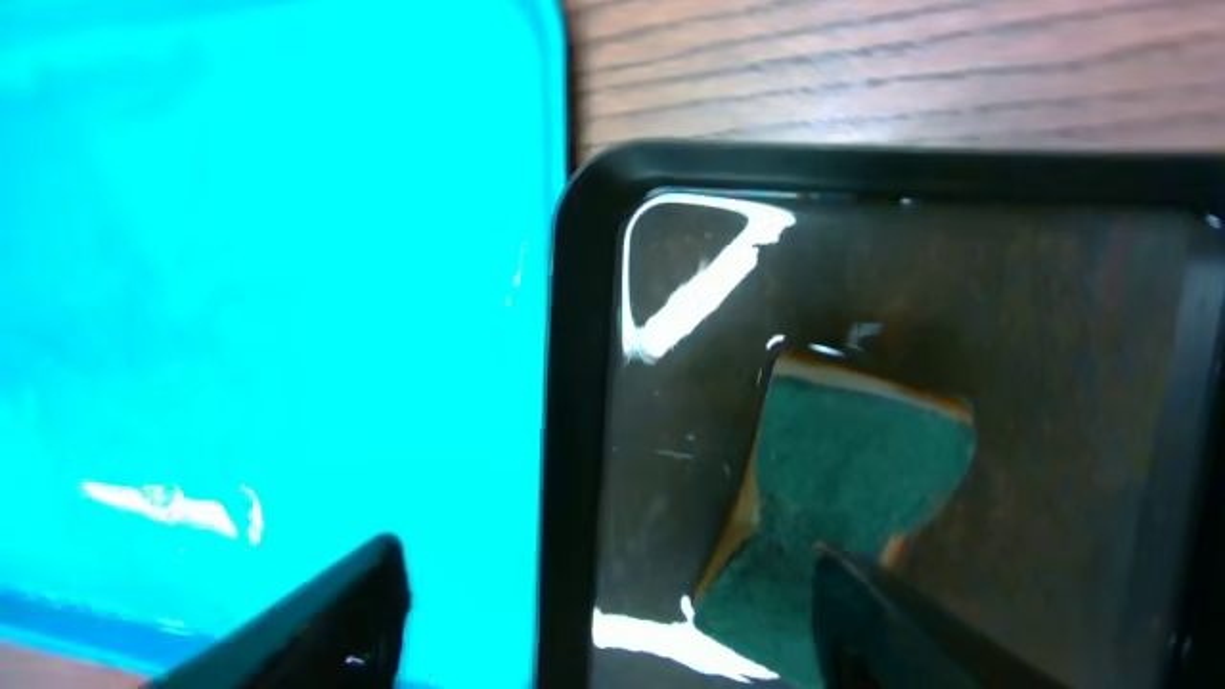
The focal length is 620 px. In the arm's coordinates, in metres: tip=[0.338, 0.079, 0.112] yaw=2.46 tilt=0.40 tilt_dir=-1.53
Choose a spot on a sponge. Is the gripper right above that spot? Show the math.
Sponge: pixel (852, 467)
Where the gripper would land: (703, 403)
Gap right in the image ≈ 0.045 m
Gap up in the image ≈ -0.009 m
Image right, in the arm's axes = (cos(yaw), sin(yaw)) = (cos(2.46), sin(2.46)) = (-0.777, 0.630)
Image up, in the arm's axes = (-sin(yaw), cos(yaw)) = (-0.630, -0.777)
Move = gap right × image right + gap up × image up = 0.045 × (-0.777, 0.630) + (-0.009) × (-0.630, -0.777) = (-0.029, 0.035) m
New position = tip + move = (0.338, 0.079) + (-0.029, 0.035) = (0.309, 0.114) m
Distance to move = √((-0.029)² + 0.035²) = 0.045 m
Lined up (within 0.02 m)? 0.045 ≥ 0.02, so no
